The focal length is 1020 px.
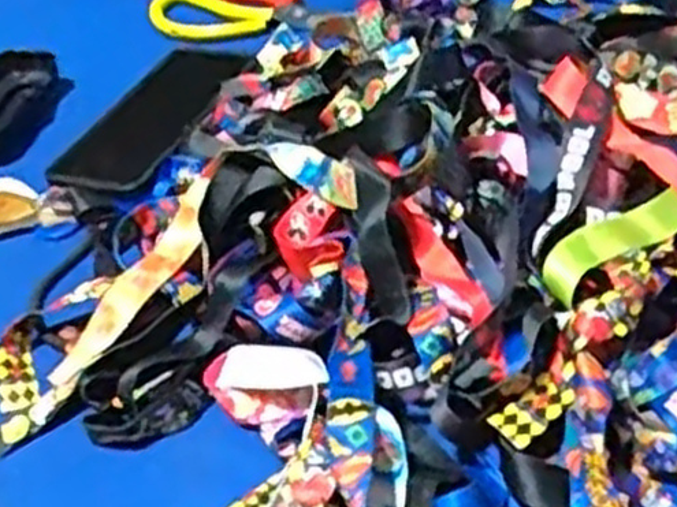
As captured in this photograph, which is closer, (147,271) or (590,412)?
(590,412)

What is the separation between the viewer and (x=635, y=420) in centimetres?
45.0

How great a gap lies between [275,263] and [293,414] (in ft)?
0.273

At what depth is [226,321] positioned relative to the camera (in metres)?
0.520

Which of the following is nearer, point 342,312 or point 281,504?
point 281,504

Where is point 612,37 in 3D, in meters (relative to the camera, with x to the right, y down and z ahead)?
(0.166, -0.131, 0.610)

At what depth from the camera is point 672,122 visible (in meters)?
0.537

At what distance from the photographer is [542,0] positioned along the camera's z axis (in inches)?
24.01

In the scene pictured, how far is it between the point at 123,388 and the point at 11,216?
0.638 feet

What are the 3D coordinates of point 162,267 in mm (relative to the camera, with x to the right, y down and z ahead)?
(-96, 7, 561)

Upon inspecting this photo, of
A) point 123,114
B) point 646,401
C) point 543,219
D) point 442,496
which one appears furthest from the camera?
point 123,114

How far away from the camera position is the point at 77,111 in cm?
75.8

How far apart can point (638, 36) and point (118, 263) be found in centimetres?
33.9

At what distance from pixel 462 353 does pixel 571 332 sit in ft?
0.161

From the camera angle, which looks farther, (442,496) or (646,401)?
(646,401)

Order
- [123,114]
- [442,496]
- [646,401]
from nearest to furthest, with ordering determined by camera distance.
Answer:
[442,496]
[646,401]
[123,114]

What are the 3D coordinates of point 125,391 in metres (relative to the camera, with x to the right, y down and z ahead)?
(-0.107, 0.069, 0.515)

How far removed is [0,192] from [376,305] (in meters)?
0.293

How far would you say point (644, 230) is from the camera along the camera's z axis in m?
0.490

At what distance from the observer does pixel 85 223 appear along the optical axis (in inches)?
24.89

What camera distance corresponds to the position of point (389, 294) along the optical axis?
1.598 feet

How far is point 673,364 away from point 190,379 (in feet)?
0.779

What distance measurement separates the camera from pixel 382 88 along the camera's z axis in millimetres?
579
